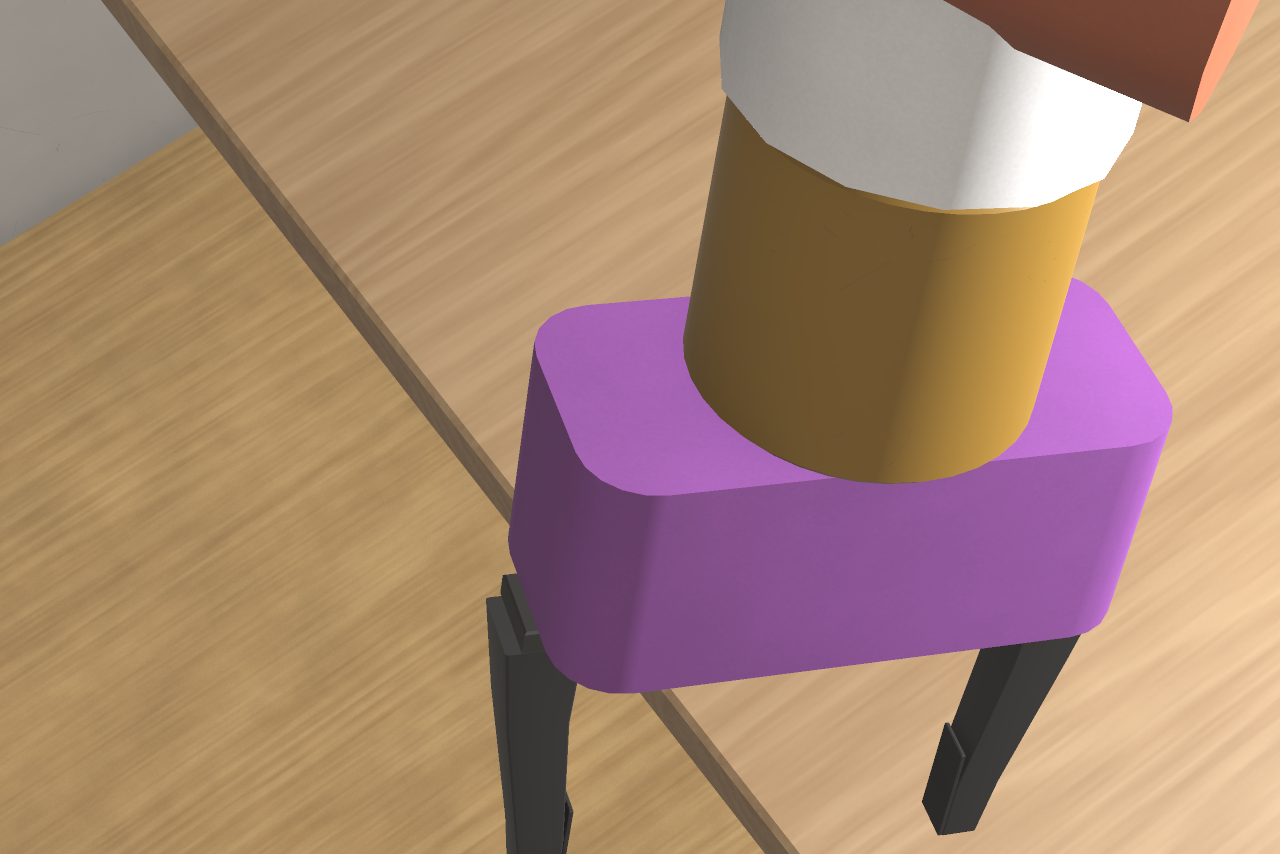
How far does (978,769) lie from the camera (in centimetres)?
60.7

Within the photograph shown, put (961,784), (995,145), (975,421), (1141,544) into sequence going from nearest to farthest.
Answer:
(995,145), (975,421), (961,784), (1141,544)

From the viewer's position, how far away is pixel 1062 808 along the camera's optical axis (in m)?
0.76

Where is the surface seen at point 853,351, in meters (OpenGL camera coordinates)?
(0.037, 0.013, -0.475)

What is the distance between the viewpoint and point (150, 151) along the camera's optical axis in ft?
5.44

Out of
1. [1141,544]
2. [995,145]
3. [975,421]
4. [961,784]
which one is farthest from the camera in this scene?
[1141,544]

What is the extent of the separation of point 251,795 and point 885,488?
104.2 cm

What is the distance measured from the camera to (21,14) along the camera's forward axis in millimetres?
1473

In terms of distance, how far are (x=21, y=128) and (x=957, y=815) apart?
1.06 m

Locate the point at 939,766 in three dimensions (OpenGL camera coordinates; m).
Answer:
(0.067, -0.076, -0.615)

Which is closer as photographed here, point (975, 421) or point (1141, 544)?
point (975, 421)

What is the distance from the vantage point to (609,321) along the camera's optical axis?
1.717 ft

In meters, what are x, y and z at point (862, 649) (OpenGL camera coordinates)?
(0.043, -0.043, -0.532)

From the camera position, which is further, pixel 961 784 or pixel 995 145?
pixel 961 784

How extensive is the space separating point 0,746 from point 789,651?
1.06 m

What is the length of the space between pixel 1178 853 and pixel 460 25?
33.7 cm

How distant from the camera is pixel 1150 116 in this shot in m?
0.85

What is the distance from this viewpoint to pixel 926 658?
0.78 metres

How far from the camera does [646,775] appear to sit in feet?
4.92

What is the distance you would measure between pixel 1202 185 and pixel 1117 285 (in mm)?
45

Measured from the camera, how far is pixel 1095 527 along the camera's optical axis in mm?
528

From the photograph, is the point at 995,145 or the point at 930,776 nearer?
the point at 995,145

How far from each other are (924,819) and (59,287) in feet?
3.23
